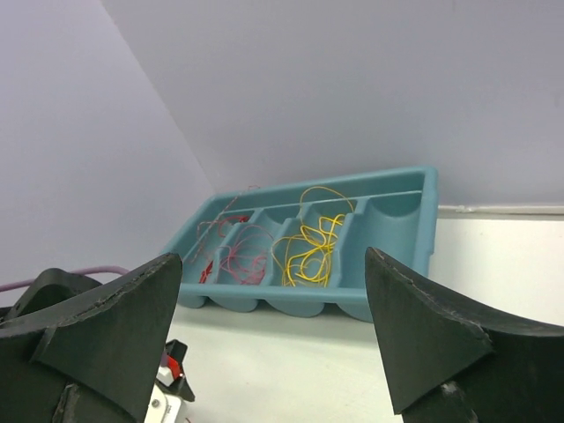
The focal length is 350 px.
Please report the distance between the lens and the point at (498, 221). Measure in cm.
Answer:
55.3 cm
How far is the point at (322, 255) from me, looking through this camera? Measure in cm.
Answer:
62.4 cm
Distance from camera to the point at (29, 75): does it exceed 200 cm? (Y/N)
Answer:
N
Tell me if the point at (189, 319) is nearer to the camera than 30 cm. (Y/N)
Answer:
N
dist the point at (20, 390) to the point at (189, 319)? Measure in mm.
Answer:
612 mm
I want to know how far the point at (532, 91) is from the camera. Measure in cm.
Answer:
45.1 cm
